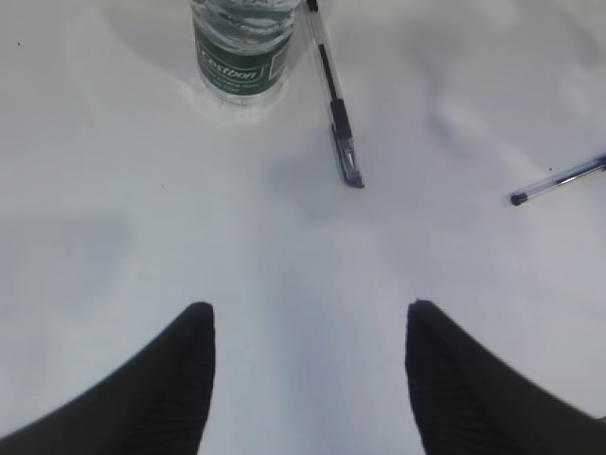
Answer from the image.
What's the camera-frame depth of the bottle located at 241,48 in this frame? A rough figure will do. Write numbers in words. Ten inches.
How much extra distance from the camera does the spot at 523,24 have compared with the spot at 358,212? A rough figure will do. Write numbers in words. Two inches.
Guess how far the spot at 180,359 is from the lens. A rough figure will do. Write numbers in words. Four inches.
